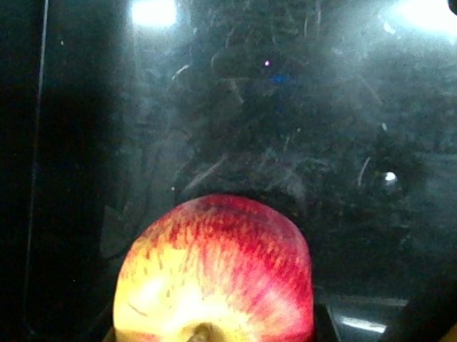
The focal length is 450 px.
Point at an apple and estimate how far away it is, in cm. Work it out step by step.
Position in the image: (212, 312)
Endpoints: (114, 312), (312, 312)
Size in pixels = 312 - 114 = 198 px
Physical size ≈ 6.0 cm
Distance = focal length · physical size / size in pixels = 450 · 6.0 / 198 = 13.6 cm
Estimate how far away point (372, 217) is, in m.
0.184
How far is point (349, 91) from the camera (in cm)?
17.4
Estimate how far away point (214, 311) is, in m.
0.127
